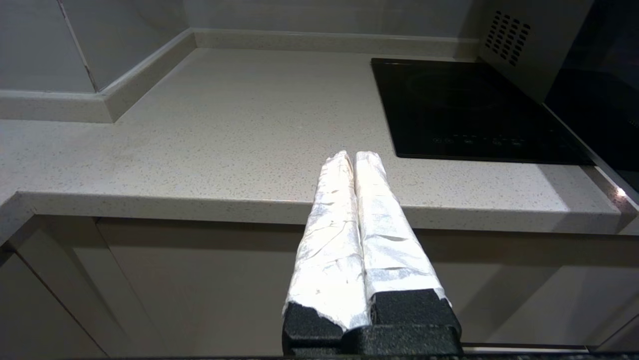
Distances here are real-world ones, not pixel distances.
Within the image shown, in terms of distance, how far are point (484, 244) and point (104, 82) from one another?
0.648 metres

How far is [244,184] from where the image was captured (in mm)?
424

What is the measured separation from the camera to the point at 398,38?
0.838 m

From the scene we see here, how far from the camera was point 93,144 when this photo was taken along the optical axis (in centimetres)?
48.0

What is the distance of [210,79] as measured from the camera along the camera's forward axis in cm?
69.0

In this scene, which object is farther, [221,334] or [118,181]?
[221,334]

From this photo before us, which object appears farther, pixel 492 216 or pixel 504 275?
pixel 504 275

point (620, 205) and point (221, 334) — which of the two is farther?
point (221, 334)

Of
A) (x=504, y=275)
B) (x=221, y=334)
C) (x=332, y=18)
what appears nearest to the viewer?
(x=504, y=275)

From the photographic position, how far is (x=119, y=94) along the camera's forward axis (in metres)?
0.540

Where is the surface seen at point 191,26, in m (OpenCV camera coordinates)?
(-0.334, -0.410, 0.841)

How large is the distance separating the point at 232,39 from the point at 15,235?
63.4 centimetres

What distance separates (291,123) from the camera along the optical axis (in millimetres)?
552

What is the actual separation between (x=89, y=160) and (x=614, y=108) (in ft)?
2.440

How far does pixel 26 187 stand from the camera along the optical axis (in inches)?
15.98

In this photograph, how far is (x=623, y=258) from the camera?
484 mm

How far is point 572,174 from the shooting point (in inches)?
18.35

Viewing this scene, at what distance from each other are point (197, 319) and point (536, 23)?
2.762 feet

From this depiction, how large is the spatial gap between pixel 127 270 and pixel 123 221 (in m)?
0.123

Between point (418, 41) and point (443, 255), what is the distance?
0.590 meters

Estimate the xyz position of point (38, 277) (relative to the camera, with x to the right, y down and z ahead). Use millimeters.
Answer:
(-428, 142, 489)

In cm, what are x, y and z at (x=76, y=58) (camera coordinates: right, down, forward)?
(-36.0, -18.6, 47.6)

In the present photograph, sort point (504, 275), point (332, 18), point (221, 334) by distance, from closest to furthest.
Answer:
point (504, 275) < point (221, 334) < point (332, 18)
